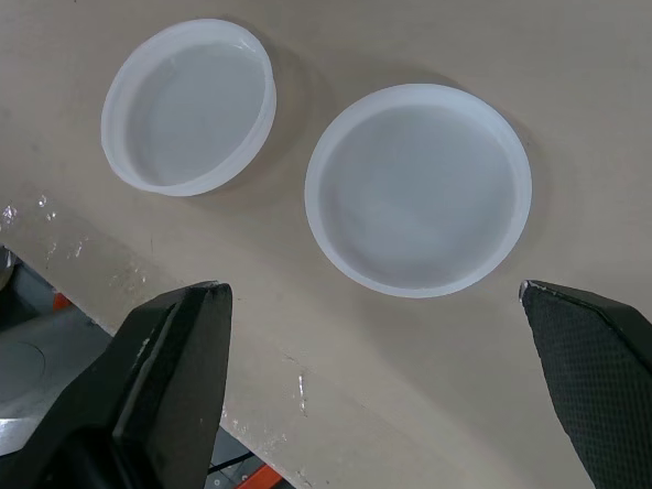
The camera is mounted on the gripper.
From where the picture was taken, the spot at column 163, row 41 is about 16.8 cm away.
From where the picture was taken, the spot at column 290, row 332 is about 13.4 cm away.
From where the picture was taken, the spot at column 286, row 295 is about 13.5 cm away.
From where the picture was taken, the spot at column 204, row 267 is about 14.5 cm away.
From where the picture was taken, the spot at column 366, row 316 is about 12.6 cm away.
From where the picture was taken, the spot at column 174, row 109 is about 16.0 cm away.
